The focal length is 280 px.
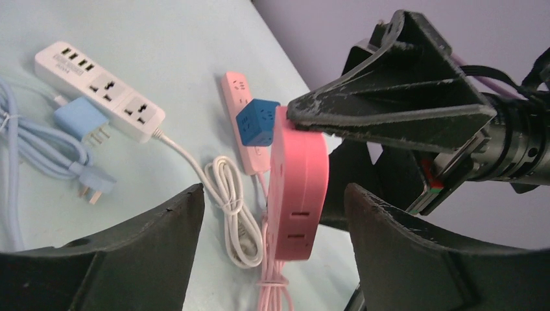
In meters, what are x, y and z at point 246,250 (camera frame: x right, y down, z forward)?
(-0.044, 0.138, 0.407)

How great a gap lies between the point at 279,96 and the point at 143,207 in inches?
15.01

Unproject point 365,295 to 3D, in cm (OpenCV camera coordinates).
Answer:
(3.7, 5.8, 11.5)

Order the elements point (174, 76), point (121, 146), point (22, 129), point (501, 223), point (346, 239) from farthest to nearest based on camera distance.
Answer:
point (501, 223) > point (346, 239) > point (174, 76) > point (121, 146) > point (22, 129)

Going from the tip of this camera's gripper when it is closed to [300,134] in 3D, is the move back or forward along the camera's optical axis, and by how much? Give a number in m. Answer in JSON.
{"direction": "back", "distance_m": 0.040}

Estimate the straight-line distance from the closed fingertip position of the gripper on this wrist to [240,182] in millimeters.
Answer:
300

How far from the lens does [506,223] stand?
618 mm

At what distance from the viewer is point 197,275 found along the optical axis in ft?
1.232

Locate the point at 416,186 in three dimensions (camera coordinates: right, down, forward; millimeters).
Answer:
(79, 18, 157)

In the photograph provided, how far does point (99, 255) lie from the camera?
0.061m

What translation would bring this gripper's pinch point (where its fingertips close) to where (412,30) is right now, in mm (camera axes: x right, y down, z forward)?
(78, -90, 8)

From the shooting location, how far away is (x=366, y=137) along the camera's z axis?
0.116 meters

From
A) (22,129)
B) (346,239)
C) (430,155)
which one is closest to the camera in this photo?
(430,155)

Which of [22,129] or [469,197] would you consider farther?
[469,197]

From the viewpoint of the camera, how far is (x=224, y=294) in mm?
388

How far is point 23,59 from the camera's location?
0.350 metres

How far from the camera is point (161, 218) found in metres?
0.096

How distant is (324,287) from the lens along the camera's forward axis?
0.497 metres

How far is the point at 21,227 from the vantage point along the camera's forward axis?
0.289 meters

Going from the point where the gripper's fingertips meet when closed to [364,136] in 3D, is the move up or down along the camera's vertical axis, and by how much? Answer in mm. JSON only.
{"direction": "up", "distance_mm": 27}

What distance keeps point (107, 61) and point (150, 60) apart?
6.7cm

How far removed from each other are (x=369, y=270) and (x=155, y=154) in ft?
1.208

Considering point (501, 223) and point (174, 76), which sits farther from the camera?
point (501, 223)

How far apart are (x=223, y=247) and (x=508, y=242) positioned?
0.648m

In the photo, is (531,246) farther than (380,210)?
Yes

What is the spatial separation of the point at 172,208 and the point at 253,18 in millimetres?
694

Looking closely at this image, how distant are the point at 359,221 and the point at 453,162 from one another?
0.210ft
